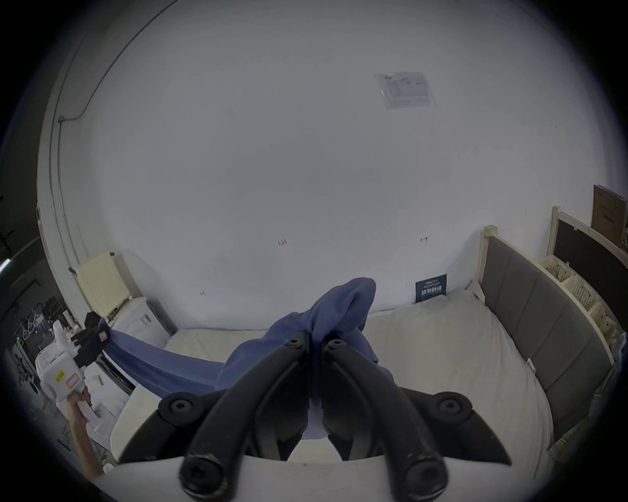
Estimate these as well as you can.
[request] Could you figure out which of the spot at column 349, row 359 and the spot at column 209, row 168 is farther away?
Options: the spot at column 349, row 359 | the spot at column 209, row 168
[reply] the spot at column 209, row 168
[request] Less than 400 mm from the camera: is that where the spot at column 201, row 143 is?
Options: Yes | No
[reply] No
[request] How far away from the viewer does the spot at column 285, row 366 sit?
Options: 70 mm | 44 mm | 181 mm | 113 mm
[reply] 70 mm
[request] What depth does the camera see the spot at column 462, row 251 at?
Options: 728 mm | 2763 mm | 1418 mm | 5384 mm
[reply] 728 mm
